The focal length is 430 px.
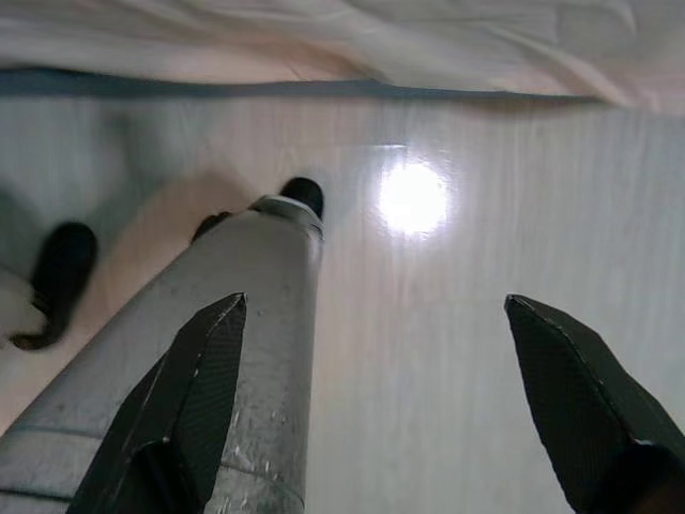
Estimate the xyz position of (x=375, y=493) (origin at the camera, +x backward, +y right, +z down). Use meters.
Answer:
(-0.689, 0.049, 0.385)

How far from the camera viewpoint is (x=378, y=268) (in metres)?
0.629

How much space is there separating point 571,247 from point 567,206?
0.062 metres

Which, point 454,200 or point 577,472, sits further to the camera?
point 454,200

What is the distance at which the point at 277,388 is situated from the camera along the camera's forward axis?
0.399ft

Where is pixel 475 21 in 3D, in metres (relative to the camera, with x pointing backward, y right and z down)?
(-0.249, 0.075, -0.132)

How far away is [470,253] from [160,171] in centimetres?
44.3

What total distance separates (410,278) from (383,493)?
35.2 cm

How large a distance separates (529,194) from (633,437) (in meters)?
0.610

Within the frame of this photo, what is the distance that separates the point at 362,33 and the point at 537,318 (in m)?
0.218

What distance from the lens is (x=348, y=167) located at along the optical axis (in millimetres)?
595

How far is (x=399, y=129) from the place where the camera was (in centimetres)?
59.3

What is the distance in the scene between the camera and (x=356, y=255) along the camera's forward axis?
622 mm

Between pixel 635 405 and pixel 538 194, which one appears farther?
pixel 538 194

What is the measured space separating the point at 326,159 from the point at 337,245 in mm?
121

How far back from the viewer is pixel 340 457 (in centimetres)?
66.7

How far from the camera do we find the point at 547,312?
0.098 meters

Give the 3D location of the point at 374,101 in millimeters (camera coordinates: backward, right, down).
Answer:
(-584, 40, -202)

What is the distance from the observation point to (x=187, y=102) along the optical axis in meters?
0.559

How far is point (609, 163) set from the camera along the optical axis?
0.633 m

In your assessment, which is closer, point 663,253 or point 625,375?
point 625,375
